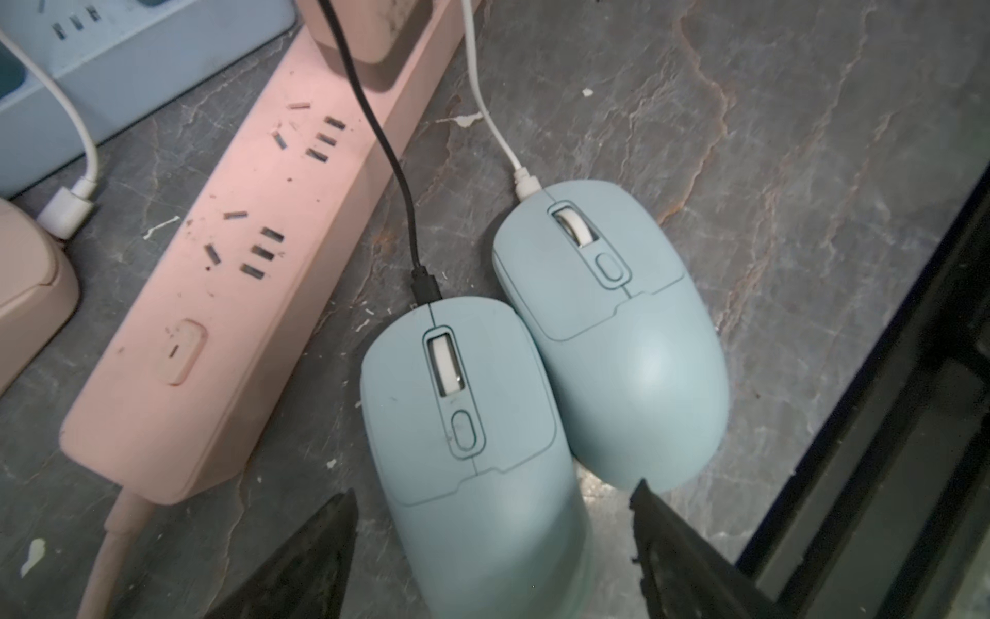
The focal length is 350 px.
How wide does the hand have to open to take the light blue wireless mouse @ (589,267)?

about 5 cm

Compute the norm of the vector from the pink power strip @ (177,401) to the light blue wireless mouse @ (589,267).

about 13 cm

